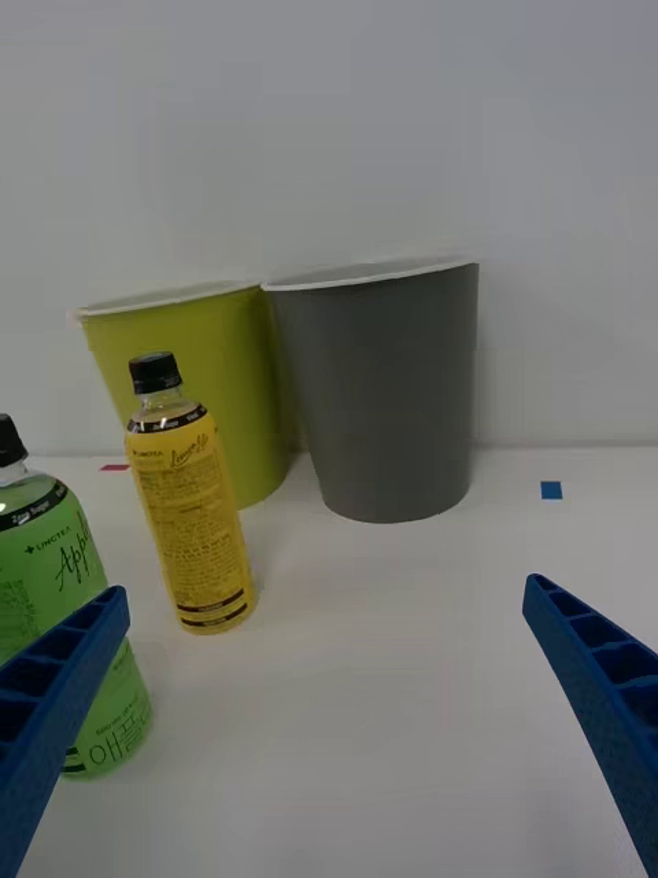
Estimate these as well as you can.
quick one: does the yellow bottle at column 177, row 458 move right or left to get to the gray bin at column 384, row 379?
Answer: right
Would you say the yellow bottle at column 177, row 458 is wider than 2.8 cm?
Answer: yes
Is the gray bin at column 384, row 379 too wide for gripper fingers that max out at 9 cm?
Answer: yes
